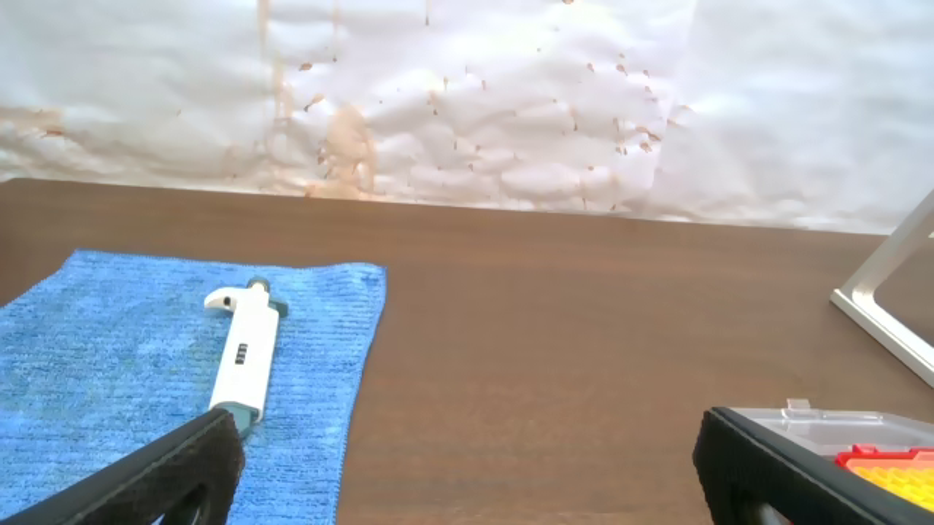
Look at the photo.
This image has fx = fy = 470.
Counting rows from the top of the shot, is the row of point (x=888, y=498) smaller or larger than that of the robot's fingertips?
The row number is larger for point (x=888, y=498).
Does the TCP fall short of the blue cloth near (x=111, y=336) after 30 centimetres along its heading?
No.
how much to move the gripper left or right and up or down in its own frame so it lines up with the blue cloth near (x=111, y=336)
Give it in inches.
The in-plane displacement from the gripper axis to the blue cloth near (x=111, y=336) amounts to 11 inches left and 5 inches down.
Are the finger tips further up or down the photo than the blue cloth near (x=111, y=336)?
The finger tips are further down in the photo.
